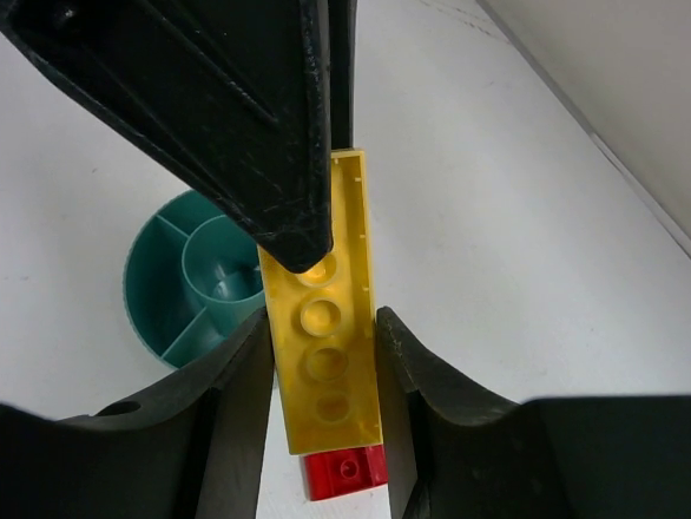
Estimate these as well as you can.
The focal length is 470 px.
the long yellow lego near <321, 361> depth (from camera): 14.2 cm.
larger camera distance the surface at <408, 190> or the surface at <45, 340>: The surface at <408, 190>.
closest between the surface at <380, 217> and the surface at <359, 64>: The surface at <380, 217>.
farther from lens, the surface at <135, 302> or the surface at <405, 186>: The surface at <405, 186>.
